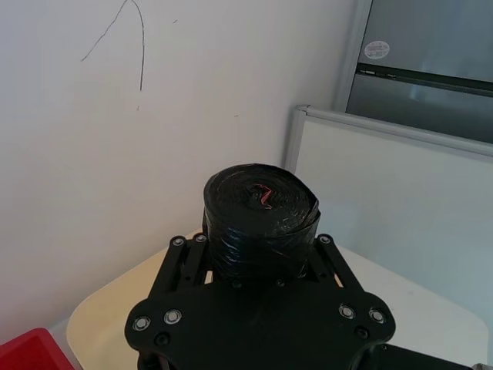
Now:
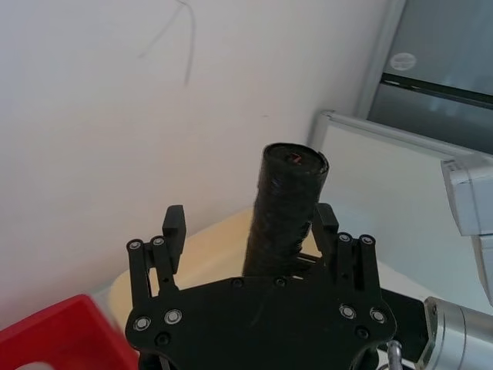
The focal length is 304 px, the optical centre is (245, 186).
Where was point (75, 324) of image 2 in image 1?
[32, 362]
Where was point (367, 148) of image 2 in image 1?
[346, 141]
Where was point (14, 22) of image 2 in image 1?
out of view
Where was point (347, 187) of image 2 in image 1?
[329, 184]
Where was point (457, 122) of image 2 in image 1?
[436, 108]
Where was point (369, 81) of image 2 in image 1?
[345, 72]
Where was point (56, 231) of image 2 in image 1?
[1, 261]
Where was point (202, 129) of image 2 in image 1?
[165, 134]
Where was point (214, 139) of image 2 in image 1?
[180, 145]
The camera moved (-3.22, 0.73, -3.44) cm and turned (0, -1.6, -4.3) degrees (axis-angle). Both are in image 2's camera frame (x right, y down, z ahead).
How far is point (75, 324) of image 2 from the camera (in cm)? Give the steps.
Match in image 1: (32, 362)
Lens distortion: small
Without the rotation = (32, 362) rotated by (0, 1.6, 4.3) degrees = (32, 343)
Parallax in x = 32 − 75 = -43 px
Pixels from centre = 32 − 245 = -213 px
Depth = (focal length × move right − pixels from centre × move ahead) / parallax = (304 × (-3.22) − (-213) × (-3.44)) / (-43) = (-978.88 − 732.72) / (-43) = -1711.6 / (-43) = 39.8 cm
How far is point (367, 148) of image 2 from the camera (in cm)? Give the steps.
Match in image 1: (346, 141)
Lens distortion: small
Without the rotation = (346, 141) rotated by (0, 1.6, 4.3) degrees = (359, 149)
Parallax in x = 359 − 367 = -8 px, too small to triangulate
Depth by eye ≈ 72.1 cm
